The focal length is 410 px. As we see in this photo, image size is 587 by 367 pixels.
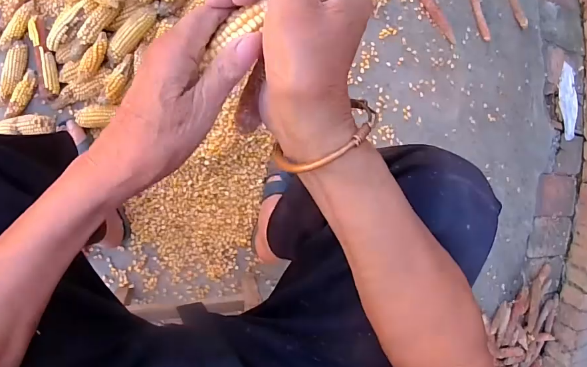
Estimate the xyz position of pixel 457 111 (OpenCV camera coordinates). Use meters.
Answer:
(0.357, -0.156, 0.828)

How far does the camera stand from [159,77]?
0.213 meters

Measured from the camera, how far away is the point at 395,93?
2.595ft

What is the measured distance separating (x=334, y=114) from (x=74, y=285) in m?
0.323

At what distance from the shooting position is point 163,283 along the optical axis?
0.740 m

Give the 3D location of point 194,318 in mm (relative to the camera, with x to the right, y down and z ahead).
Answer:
(-104, 146, 416)

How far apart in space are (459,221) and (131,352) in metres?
0.321

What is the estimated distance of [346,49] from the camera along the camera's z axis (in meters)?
0.220

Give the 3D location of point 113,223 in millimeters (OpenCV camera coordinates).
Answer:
(-320, 70, 681)

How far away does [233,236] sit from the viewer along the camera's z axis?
761 millimetres

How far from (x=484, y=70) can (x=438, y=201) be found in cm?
66.8

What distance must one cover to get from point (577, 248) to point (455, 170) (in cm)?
92.5

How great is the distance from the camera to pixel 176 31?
0.217 m

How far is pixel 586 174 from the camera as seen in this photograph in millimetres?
912

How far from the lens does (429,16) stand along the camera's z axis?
779 mm

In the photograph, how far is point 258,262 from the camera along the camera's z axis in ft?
2.528
